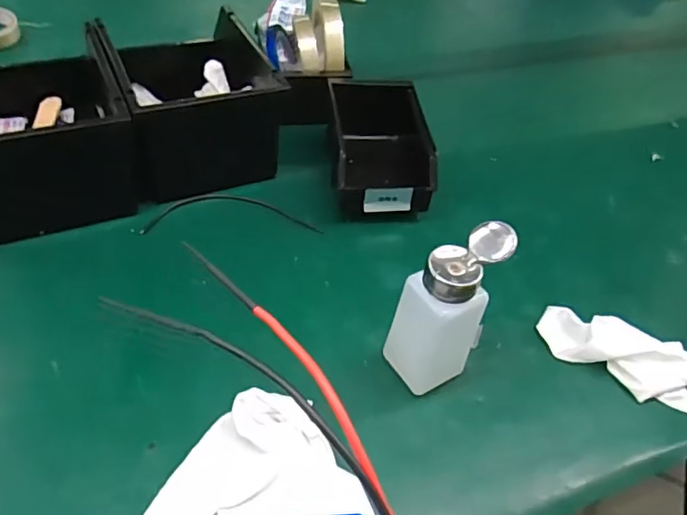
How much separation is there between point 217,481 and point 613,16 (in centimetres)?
131.8

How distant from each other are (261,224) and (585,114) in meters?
0.529

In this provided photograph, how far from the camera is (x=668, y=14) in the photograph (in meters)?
1.233

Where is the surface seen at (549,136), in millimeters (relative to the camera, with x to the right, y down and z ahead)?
(280, -165, 747)

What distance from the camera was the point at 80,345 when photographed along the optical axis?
0.457 metres

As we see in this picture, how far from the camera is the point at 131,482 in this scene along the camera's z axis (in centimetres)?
38.7

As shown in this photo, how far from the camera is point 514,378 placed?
47.6cm

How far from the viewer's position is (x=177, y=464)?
0.402 metres

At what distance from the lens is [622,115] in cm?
79.6

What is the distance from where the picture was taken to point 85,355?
450mm

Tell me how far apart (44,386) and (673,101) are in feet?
2.979

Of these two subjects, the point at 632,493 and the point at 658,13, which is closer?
the point at 632,493

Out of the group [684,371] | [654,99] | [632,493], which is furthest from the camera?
[632,493]

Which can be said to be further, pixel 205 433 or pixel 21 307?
pixel 21 307

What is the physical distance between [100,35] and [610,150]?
619 millimetres

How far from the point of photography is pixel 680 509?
958mm

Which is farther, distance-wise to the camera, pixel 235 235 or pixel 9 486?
pixel 235 235

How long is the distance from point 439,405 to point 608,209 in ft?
1.085

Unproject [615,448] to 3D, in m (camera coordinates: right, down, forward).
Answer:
(0.214, 0.151, 0.432)

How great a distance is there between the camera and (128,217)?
55.9 centimetres

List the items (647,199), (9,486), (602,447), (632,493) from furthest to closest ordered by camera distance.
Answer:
(632,493) > (647,199) > (602,447) > (9,486)

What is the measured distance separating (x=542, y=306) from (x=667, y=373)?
0.117m

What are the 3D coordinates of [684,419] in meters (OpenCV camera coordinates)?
(0.284, 0.135, 0.457)
